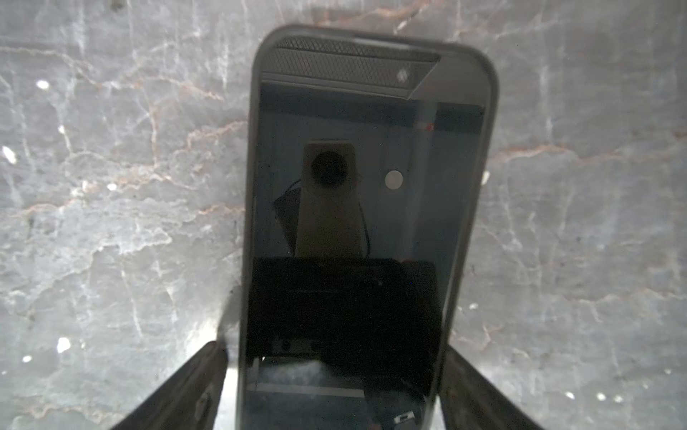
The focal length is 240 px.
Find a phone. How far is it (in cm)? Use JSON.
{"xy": [373, 111], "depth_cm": 8.0}
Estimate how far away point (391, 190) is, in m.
0.08
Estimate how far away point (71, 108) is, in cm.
8.0
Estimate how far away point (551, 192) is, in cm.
8.6
